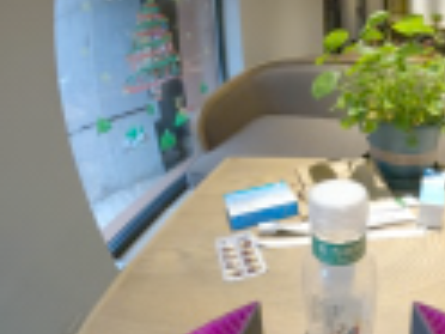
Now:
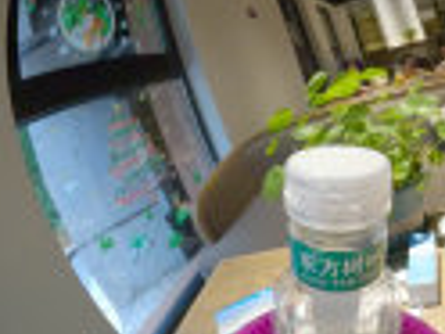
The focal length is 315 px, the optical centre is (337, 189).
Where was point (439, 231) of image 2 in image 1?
[443, 178]
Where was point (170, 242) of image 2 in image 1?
[162, 142]
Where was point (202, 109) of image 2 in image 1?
[226, 26]
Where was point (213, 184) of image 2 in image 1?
[220, 96]
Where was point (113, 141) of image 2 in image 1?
[137, 31]
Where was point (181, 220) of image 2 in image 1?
[177, 124]
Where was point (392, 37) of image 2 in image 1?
[419, 16]
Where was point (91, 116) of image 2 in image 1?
[124, 2]
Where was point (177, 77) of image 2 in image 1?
out of view
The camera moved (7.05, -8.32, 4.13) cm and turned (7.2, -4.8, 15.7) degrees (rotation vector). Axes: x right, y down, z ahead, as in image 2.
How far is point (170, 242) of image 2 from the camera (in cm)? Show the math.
Match in image 1: (162, 142)
Lens distortion: too large to triangulate
Depth ≈ 125.0 cm
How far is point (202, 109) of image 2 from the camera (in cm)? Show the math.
Match in image 1: (226, 26)
Lens distortion: too large to triangulate
Depth ≈ 166.7 cm
